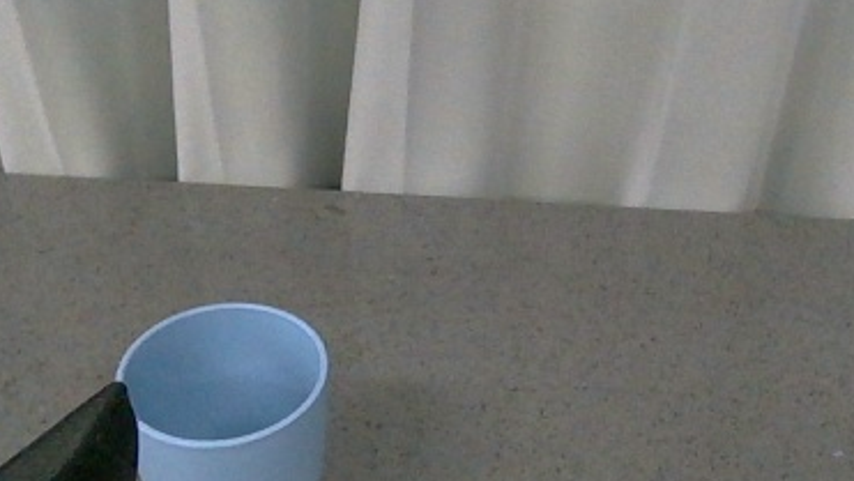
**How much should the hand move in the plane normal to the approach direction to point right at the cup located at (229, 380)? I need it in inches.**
3.6 inches left, then 7.3 inches down

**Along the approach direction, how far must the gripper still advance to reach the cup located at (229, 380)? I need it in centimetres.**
22.8 centimetres

